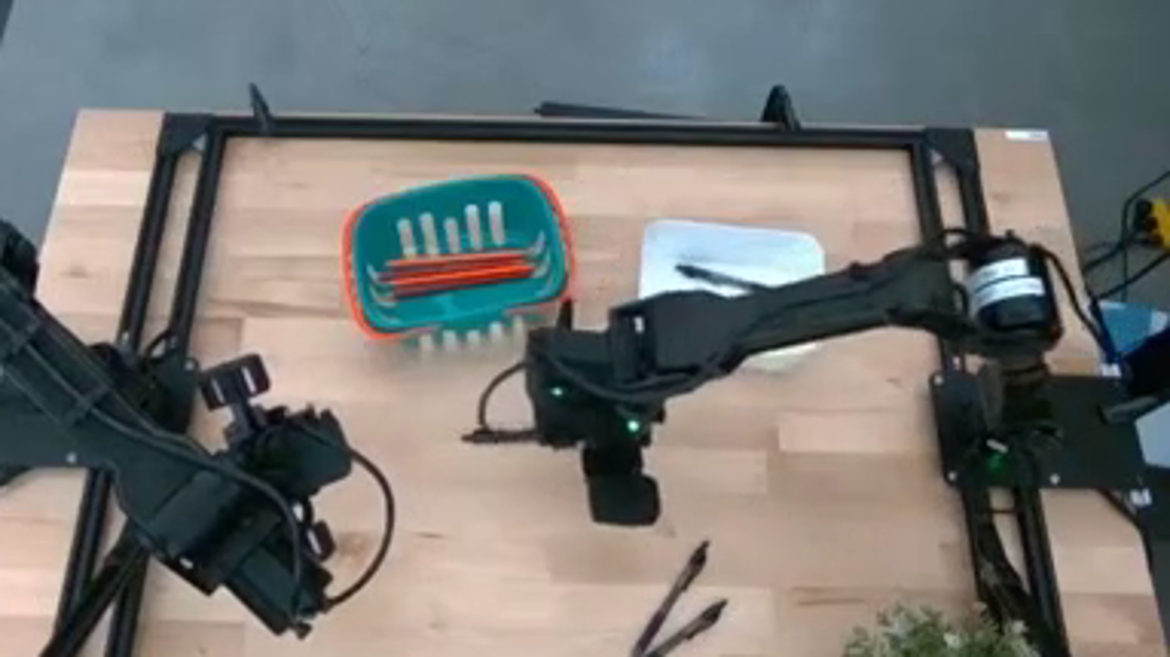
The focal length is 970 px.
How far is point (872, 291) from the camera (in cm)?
70.4
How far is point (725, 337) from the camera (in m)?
0.752
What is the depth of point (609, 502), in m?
0.857
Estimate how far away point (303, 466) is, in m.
0.761
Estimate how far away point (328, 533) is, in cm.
80.6
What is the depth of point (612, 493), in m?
0.864
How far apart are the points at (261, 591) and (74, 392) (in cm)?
18.7
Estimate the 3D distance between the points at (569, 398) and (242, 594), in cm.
33.3
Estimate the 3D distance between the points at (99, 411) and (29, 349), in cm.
6.0
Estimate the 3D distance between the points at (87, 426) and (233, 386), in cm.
16.4
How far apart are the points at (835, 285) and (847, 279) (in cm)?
1.0
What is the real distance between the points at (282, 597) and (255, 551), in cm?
3.7
